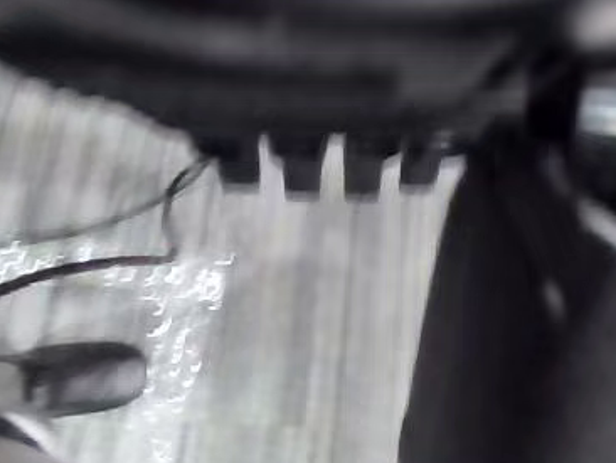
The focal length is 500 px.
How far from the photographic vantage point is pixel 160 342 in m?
0.58

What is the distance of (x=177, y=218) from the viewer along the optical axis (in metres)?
0.60

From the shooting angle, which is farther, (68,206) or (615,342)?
(68,206)

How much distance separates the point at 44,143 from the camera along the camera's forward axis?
23.18 inches

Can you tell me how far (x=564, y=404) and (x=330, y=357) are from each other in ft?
2.01

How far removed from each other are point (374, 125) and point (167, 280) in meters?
0.56

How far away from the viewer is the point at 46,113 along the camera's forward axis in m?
0.59

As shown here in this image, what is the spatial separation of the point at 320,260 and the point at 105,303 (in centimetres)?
26.0

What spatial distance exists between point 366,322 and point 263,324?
0.14 m

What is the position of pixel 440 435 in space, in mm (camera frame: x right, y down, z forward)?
(16, 25, 62)

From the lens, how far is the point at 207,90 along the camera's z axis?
5.6 cm

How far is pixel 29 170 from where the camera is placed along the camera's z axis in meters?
0.58

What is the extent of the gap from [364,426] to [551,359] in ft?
2.12

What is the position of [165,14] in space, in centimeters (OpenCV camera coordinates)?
(-1.4, -2.1, 4.7)

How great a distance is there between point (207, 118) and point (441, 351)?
41 millimetres

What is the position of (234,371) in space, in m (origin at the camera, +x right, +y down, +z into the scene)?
(-0.088, 0.169, 0.608)

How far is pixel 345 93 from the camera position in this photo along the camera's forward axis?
5.5 centimetres

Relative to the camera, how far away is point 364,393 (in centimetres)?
65.0

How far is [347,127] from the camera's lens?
0.205 feet

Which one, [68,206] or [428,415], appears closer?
[428,415]

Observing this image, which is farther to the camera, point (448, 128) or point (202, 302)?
point (202, 302)
